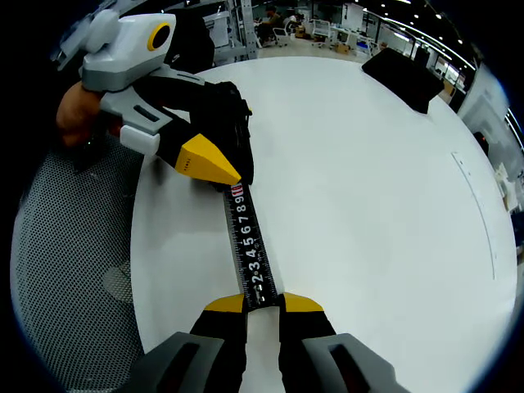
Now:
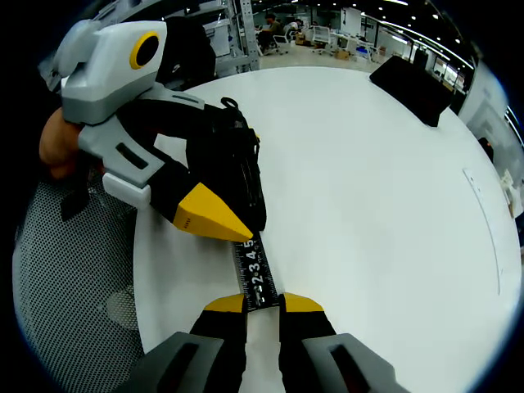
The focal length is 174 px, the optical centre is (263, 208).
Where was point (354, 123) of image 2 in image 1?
[342, 105]
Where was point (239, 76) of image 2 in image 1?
[237, 64]
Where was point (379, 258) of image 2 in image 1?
[364, 217]
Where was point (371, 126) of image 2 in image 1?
[358, 108]
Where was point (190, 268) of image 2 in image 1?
[186, 224]
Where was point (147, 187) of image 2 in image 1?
[158, 134]
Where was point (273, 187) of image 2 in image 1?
[264, 153]
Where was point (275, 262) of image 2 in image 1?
[265, 216]
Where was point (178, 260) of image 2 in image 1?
[176, 218]
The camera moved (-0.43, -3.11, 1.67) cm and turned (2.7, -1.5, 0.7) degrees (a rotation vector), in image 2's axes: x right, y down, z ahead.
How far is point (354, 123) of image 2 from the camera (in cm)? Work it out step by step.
Same point in image 1: (342, 105)
Lens distortion: too large to triangulate
Estimated depth: about 21.4 cm
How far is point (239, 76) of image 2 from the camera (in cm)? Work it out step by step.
Same point in image 1: (237, 64)
Lens distortion: too large to triangulate
Estimated depth: about 34.5 cm
